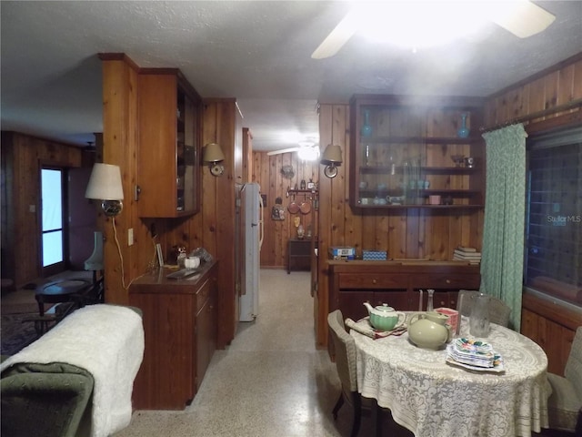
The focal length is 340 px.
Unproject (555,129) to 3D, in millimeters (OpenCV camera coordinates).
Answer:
(1876, -629, 2430)

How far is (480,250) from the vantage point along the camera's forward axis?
3.32m

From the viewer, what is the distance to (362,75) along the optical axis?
258 centimetres

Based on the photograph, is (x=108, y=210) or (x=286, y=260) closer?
(x=108, y=210)

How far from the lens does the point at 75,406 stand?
45.1 inches

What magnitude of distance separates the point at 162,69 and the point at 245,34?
2.92 ft

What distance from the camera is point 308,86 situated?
284 centimetres

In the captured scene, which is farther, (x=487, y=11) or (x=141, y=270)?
(x=141, y=270)

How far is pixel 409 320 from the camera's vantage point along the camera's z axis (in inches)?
80.4

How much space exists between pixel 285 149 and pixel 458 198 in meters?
3.95

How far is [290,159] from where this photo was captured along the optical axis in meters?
7.22

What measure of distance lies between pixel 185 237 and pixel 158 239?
13.9 inches

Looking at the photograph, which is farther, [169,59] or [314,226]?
[314,226]

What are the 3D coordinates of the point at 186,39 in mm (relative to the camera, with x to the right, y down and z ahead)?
(-627, -1076, 2061)

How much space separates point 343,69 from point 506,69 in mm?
1172

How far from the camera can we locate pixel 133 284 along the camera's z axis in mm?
2391

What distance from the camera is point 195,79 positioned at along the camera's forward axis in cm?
280

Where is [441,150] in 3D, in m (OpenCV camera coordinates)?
(1.50, -0.68, 3.42)

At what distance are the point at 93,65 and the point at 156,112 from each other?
54cm

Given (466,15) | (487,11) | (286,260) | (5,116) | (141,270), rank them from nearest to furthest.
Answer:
(487,11), (466,15), (141,270), (5,116), (286,260)

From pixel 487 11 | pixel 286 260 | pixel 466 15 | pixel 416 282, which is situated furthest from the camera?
pixel 286 260

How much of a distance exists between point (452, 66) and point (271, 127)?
9.27 feet

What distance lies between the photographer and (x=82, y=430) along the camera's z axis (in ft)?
4.04
